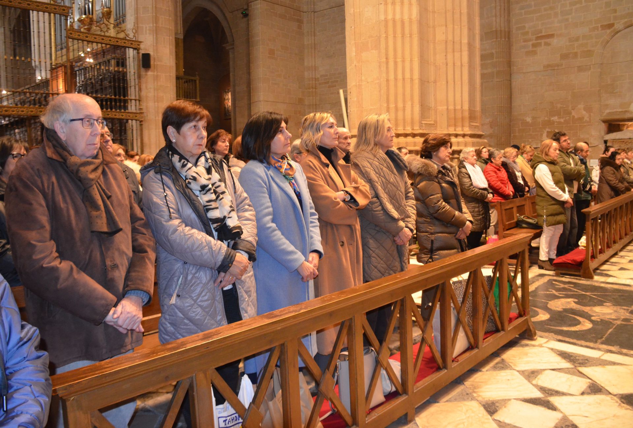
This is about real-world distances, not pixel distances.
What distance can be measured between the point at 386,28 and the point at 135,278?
5.60 metres

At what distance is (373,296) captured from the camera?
7.70ft

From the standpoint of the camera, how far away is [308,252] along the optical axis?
2.76m

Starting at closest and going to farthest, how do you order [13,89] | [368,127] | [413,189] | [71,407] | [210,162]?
[71,407] < [210,162] < [368,127] < [413,189] < [13,89]

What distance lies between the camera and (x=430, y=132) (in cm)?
710

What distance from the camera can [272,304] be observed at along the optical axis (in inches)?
104

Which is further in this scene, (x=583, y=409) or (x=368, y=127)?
(x=368, y=127)

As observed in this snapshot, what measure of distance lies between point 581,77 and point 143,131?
10544 millimetres

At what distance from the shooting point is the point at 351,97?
23.1 ft

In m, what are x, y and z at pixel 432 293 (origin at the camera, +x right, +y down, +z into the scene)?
(0.92, 0.63, 3.98)

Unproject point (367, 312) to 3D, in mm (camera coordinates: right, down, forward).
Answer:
(328, 630, 3195)

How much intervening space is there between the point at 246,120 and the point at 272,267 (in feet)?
41.1

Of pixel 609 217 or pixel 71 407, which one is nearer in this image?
pixel 71 407

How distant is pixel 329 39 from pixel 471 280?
40.4ft

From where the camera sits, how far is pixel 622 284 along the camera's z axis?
17.3 ft

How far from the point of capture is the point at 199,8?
15.8 metres

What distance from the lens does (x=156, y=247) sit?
2.35m

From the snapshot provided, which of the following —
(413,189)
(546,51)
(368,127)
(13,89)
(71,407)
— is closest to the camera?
(71,407)

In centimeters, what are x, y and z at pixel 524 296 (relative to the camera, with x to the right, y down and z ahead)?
(159, 63, 381)

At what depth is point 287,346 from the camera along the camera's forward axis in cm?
195

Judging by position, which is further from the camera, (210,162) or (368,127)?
(368,127)

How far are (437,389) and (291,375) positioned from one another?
1188 mm

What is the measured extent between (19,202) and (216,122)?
18.0m
